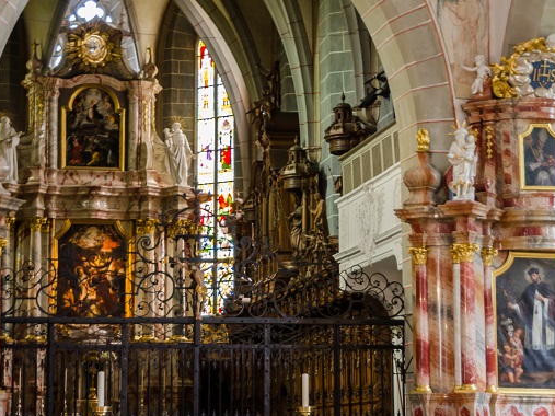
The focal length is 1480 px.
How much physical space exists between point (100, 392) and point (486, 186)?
461cm

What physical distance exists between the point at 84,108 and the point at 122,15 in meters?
3.33

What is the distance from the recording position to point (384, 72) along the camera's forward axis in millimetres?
17523

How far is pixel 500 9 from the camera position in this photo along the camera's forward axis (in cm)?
1571

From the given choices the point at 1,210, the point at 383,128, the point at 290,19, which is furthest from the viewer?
the point at 290,19

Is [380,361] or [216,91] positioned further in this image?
[216,91]

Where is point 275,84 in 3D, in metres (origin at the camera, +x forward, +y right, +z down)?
(24.44, -0.04, -2.03)

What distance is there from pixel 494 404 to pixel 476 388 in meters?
0.30

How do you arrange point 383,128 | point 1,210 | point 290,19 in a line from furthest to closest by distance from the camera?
point 290,19 → point 383,128 → point 1,210

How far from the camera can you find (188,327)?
73.5ft

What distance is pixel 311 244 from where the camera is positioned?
20826 millimetres

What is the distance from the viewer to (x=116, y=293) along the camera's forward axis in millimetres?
24804

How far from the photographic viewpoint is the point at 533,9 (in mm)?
15469

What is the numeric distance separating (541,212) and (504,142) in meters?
0.85

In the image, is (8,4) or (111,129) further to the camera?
(111,129)

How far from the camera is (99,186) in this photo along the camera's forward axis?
25.1m

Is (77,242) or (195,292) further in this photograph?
(77,242)

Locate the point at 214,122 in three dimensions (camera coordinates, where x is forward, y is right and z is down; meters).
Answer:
(28.69, -1.23, -1.66)

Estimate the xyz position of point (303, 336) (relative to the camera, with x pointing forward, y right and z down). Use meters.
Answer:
(17.86, 0.32, 1.55)

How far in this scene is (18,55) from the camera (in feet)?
90.9

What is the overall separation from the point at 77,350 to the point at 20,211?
10169 millimetres

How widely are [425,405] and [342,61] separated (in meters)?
7.81

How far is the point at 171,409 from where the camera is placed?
15.4 m
